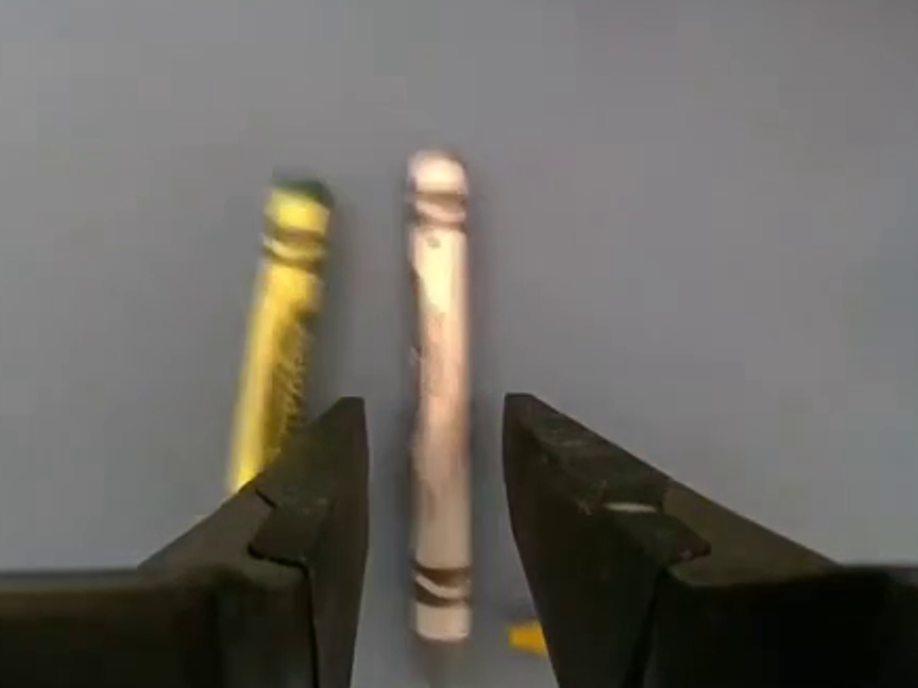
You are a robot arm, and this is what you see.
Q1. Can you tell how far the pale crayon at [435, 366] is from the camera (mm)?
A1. 110 mm

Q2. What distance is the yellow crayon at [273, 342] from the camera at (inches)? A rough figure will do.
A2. 4 in

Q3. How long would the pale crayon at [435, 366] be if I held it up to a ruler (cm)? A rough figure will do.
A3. 8 cm

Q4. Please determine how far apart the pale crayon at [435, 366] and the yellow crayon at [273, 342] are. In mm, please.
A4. 26 mm

